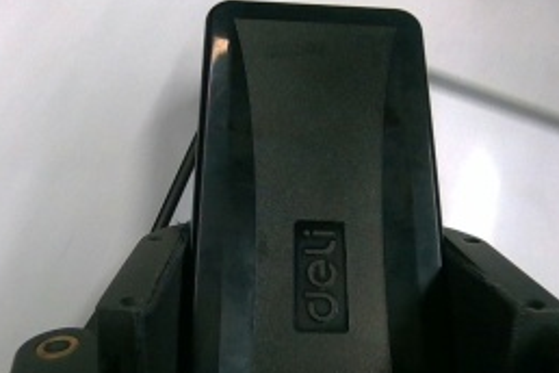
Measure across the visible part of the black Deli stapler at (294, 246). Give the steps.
Real span ≈ 4.4 cm
Edges: (193, 246), (440, 246)
Span in pixels = 440 - 193 = 247 px
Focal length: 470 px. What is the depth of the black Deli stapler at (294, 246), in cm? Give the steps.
Distance from the camera = focal length × real span / span in pixels = 470 × 4.4 / 247 = 8.4 cm
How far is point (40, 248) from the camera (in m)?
0.125
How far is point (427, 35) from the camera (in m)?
0.150
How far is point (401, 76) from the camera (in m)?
0.093
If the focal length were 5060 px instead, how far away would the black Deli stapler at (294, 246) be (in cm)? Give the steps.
Distance from the camera = focal length × real span / span in pixels = 5060 × 4.4 / 247 = 90.1 cm
